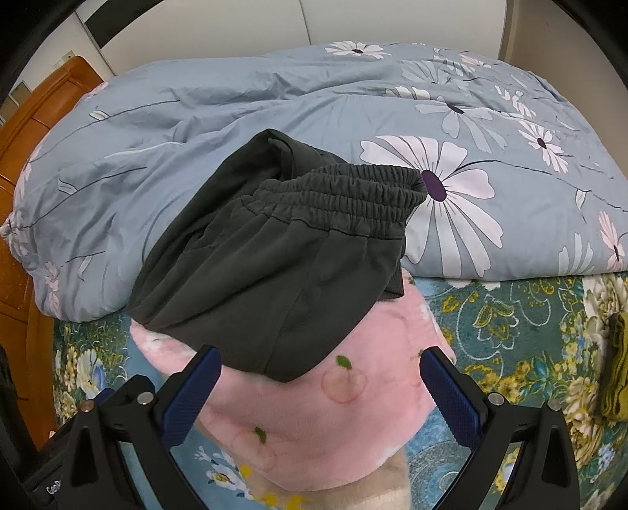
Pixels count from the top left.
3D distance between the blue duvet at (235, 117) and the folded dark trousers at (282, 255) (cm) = 39.3
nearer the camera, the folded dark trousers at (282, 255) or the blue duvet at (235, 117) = folded dark trousers
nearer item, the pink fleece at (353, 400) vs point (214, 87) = pink fleece at (353, 400)
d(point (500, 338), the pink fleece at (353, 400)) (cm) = 24.5
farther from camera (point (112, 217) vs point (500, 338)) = point (112, 217)
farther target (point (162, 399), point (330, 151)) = point (330, 151)
